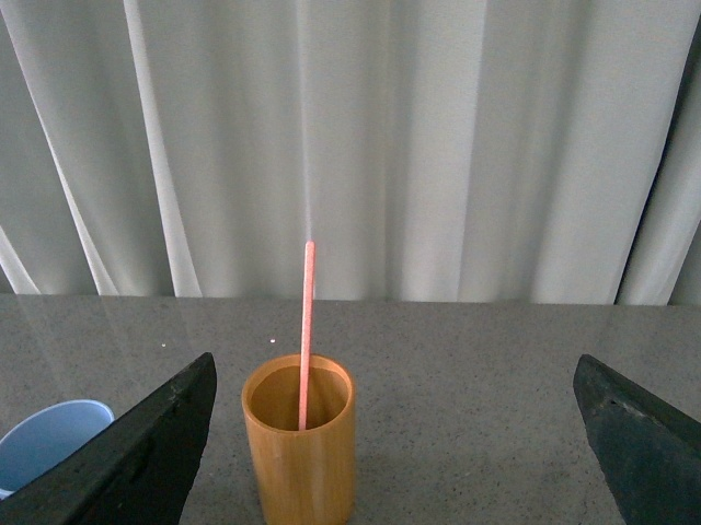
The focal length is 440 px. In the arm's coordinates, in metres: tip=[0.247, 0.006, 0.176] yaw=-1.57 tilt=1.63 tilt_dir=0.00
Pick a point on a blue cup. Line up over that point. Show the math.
Blue cup: pixel (49, 443)
Where the gripper would land: below the image
Error right in the image ≈ -0.248 m
Error up in the image ≈ 0.158 m
Image right, in the arm's axes = (cos(yaw), sin(yaw)) = (cos(-1.57), sin(-1.57)) = (0.001, -1.000)
Image up, in the arm's axes = (-sin(yaw), cos(yaw)) = (1.000, 0.001)
Move = error right × image right + error up × image up = -0.248 × (0.001, -1.000) + 0.158 × (1.000, 0.001) = (0.158, 0.248) m
Target = tip + move = (0.247, 0.006) + (0.158, 0.248) = (0.405, 0.254) m
Distance to move = √(0.158² + 0.248²) = 0.294 m
Already lined up (within 0.02 m)? 0.294 ≥ 0.02, so no
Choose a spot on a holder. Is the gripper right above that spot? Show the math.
Holder: pixel (300, 447)
Where the gripper would land: below the image
Error right in the image ≈ -0.046 m
Error up in the image ≈ 0.123 m
Image right, in the arm's axes = (cos(yaw), sin(yaw)) = (cos(-1.57), sin(-1.57)) = (0.001, -1.000)
Image up, in the arm's axes = (-sin(yaw), cos(yaw)) = (1.000, 0.001)
Move = error right × image right + error up × image up = -0.046 × (0.001, -1.000) + 0.123 × (1.000, 0.001) = (0.123, 0.046) m
Target = tip + move = (0.247, 0.006) + (0.123, 0.046) = (0.370, 0.052) m
Distance to move = √(0.123² + 0.046²) = 0.131 m
Lined up (within 0.02 m)? 0.131 ≥ 0.02, so no
